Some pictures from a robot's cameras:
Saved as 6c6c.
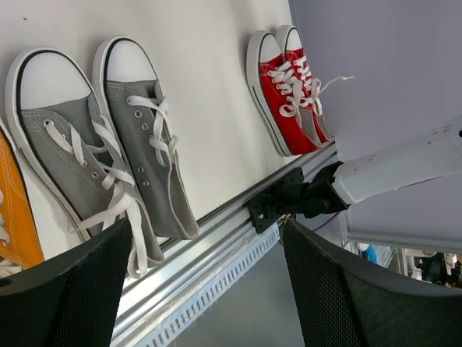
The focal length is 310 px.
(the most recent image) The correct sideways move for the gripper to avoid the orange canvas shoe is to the right.
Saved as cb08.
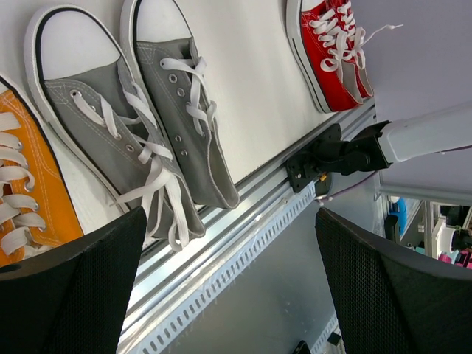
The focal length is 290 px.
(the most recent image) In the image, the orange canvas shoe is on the left.
